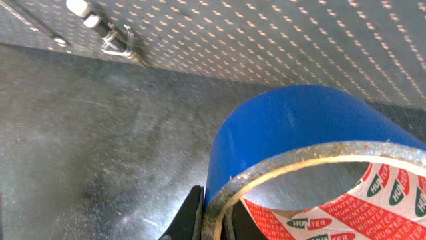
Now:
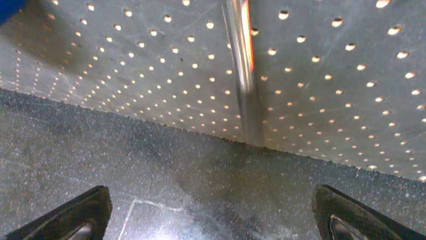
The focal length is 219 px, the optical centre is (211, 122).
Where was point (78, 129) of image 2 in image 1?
[229, 95]
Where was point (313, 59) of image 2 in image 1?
out of view
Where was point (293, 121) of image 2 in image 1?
out of view
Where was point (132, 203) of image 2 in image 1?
hidden
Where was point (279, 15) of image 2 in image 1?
out of view
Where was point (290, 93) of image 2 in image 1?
out of view
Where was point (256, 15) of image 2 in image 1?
out of view
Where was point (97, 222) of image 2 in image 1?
on the gripper
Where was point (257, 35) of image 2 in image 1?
out of view
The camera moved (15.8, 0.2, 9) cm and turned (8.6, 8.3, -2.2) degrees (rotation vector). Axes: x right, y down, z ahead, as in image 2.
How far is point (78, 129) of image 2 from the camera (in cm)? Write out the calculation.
In image 1: (229, 95)
Lens distortion: small
Without the rotation = (229, 95) rotated by (-8.6, -8.3, 2.2) degrees = (198, 128)
Shift in x = 198 − 78 = 120 px
Pixels from centre = 198 − 211 = -13 px
Depth = (focal length × move right − pixels from centre × move ahead) / shift = (219 × 15.8 − (-13) × 9) / 120 = (3460.2 − (-117)) / 120 = 3577.2 / 120 = 29.8 cm
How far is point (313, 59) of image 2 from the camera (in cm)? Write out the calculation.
In image 1: out of view, so can't triangulate
Estimated depth ≈ 13.3 cm
